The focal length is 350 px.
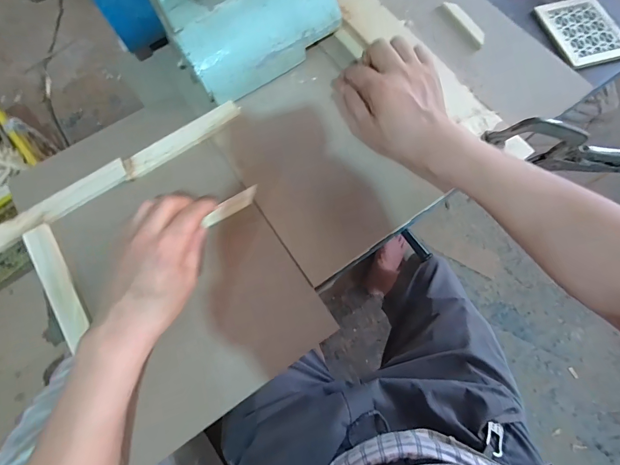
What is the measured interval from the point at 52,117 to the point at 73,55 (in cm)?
38.0

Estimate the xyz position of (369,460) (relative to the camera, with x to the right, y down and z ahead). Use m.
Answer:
(0.068, 0.260, 0.424)

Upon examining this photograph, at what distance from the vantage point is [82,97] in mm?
1444

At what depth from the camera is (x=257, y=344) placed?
0.387 meters

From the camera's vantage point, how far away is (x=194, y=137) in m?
0.447

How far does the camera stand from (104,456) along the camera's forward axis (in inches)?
11.36

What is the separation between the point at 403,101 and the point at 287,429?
16.99 inches

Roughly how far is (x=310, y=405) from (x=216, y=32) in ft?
1.666

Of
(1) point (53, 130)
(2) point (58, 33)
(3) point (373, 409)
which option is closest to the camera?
(3) point (373, 409)

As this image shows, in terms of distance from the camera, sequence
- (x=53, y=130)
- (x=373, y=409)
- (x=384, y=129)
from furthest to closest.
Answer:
1. (x=53, y=130)
2. (x=373, y=409)
3. (x=384, y=129)

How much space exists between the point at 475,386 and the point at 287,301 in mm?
317

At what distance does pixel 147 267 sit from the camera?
1.022 feet

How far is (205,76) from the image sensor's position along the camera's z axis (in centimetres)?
41.6

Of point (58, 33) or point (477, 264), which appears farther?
point (58, 33)

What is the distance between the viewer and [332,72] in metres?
0.481

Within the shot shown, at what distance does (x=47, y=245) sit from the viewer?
0.406m

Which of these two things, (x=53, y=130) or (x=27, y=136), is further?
(x=53, y=130)

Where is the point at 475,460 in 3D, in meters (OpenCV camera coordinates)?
(0.190, 0.260, 0.427)

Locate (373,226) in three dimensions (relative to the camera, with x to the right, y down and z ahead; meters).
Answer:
(0.077, -0.010, 0.428)

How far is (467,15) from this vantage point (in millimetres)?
496

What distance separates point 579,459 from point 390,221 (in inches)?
45.66

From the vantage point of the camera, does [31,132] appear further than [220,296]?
Yes

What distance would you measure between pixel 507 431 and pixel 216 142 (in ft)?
1.813
